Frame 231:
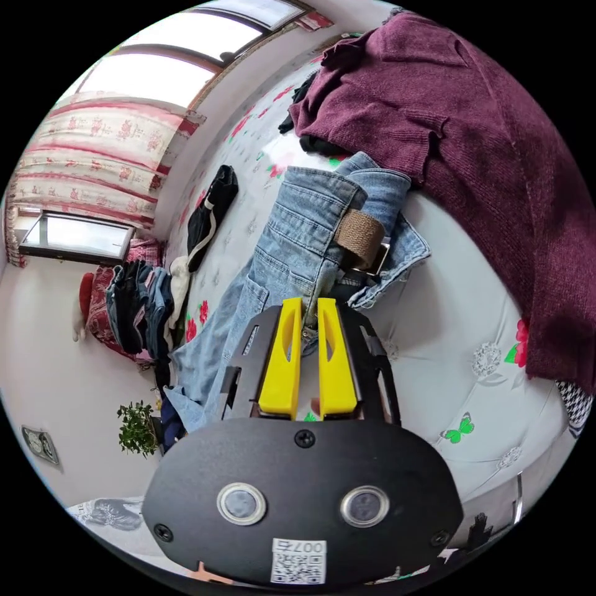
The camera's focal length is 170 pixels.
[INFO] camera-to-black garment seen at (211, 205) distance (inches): 23.2
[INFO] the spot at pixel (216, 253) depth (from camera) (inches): 24.8
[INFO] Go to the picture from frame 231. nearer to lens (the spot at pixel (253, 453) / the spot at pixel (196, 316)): spot at pixel (253, 453)
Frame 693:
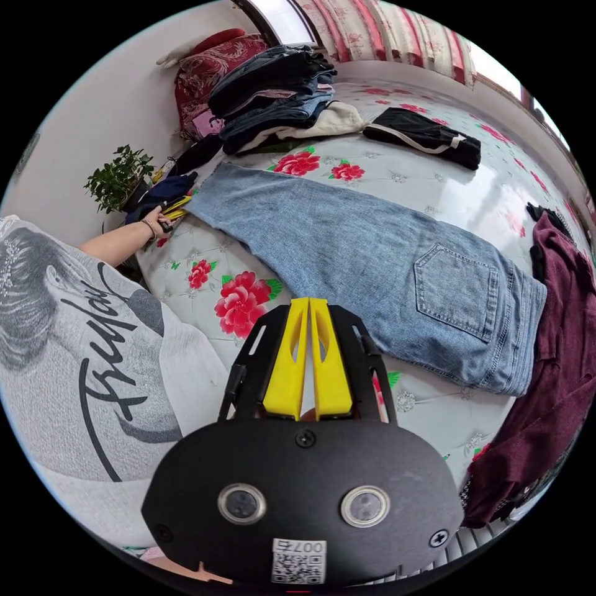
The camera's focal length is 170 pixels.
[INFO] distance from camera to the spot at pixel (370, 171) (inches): 16.7
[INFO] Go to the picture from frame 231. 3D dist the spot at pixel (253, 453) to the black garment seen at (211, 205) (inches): 30.8
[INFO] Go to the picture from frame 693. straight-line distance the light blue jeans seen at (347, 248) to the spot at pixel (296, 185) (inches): 11.7
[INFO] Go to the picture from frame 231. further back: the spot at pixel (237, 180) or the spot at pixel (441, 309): spot at pixel (237, 180)
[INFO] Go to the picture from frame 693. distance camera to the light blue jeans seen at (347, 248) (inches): 14.4
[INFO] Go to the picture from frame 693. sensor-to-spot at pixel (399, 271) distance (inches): 12.3
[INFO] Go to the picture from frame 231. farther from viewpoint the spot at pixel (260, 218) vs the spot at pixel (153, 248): spot at pixel (153, 248)
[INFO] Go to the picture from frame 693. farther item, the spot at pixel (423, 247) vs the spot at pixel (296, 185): spot at pixel (296, 185)
